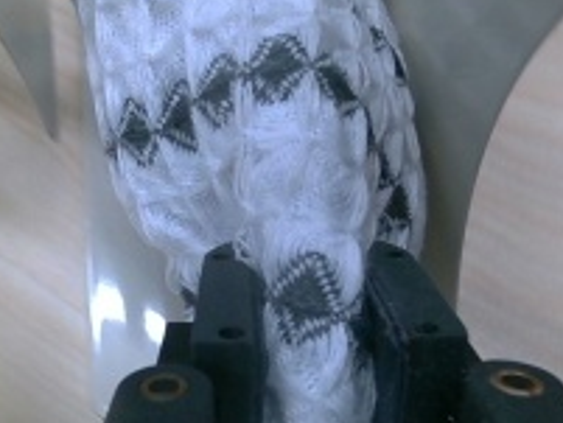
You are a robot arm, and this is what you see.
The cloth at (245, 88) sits 9.7 centimeters from the camera.
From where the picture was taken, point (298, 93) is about 9.5 centimeters away.
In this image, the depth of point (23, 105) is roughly 18.5 centimeters.
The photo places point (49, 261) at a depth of 15.7 centimeters.
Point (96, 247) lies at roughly 15.9 centimeters from the camera.
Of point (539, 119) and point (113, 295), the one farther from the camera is point (539, 119).
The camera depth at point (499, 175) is 17.3 centimeters.
